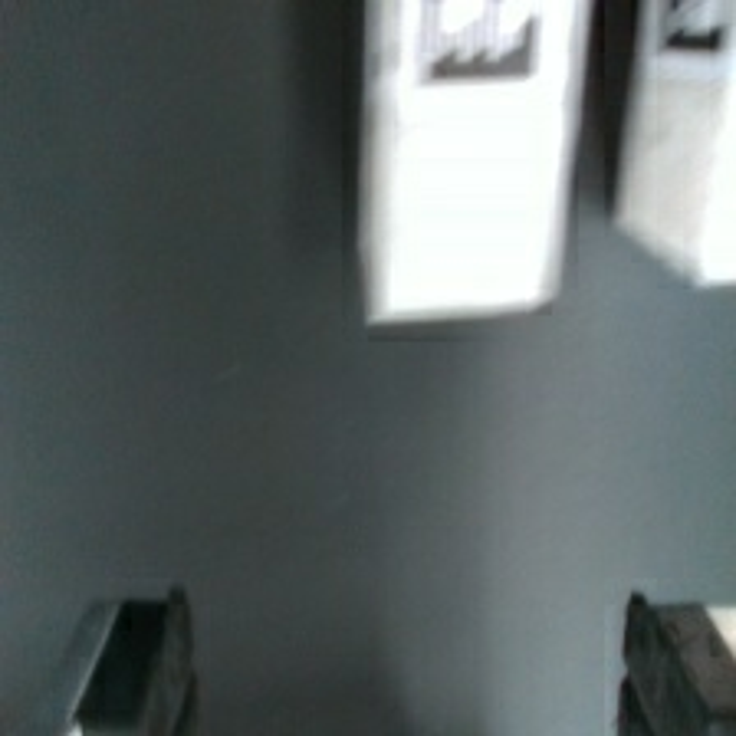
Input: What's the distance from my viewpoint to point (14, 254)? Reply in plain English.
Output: The z-distance from the camera to point (14, 254) is 0.118 meters.
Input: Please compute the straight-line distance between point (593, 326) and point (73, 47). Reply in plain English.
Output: The estimated distance from point (73, 47) to point (593, 326) is 0.129 meters.
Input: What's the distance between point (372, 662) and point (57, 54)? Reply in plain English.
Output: The distance from point (372, 662) to point (57, 54) is 0.115 meters.
